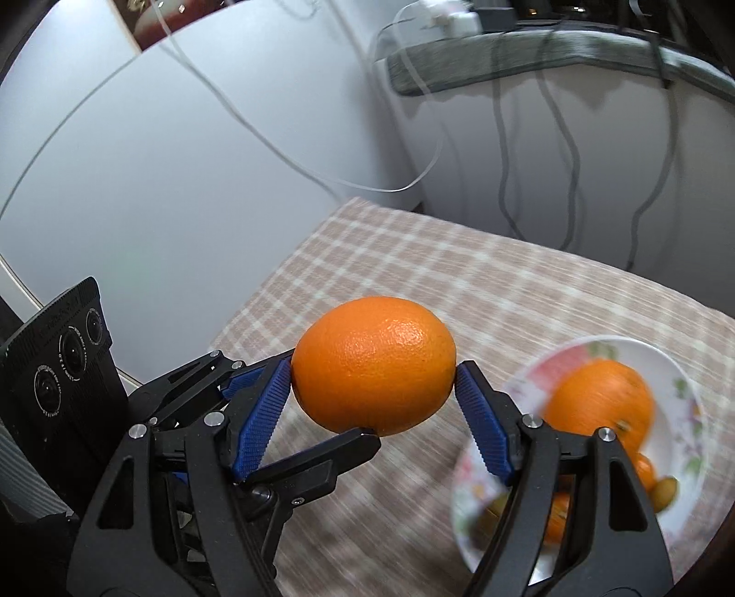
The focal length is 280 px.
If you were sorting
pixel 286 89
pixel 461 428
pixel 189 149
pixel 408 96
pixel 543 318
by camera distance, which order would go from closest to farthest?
1. pixel 461 428
2. pixel 543 318
3. pixel 189 149
4. pixel 286 89
5. pixel 408 96

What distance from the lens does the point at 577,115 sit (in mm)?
236

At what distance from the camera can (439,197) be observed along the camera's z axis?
0.55m

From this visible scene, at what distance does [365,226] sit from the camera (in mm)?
378

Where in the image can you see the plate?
[685, 381]

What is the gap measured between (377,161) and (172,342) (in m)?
0.45

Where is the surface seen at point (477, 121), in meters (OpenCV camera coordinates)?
(0.164, -0.261, 0.357)

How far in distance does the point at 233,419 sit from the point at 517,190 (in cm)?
49.1

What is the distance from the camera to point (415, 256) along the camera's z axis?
301 millimetres

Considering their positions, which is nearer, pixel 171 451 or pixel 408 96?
pixel 171 451

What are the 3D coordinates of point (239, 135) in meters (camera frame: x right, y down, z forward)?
(-0.173, -0.205, 0.304)

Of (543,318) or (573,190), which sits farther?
(573,190)

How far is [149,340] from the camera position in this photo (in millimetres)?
295

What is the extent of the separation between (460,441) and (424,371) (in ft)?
0.37

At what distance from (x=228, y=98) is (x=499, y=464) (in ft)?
1.40

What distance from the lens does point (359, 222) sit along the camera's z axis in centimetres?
38.9

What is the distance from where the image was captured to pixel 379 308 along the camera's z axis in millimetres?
108

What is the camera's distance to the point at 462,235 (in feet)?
0.95
